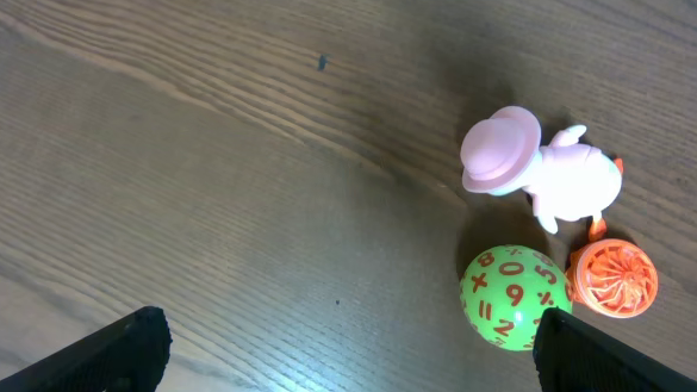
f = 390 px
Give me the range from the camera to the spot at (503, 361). ~11.0 inches
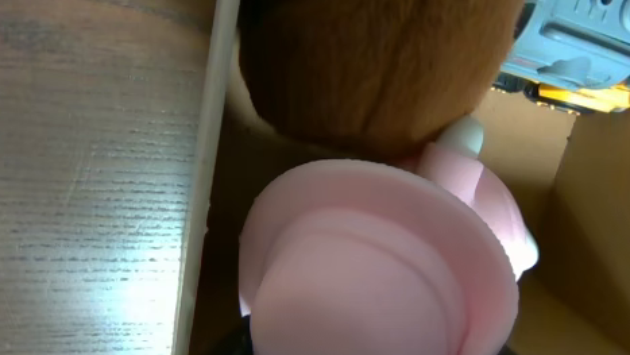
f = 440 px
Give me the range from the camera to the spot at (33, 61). ~6.2 inches
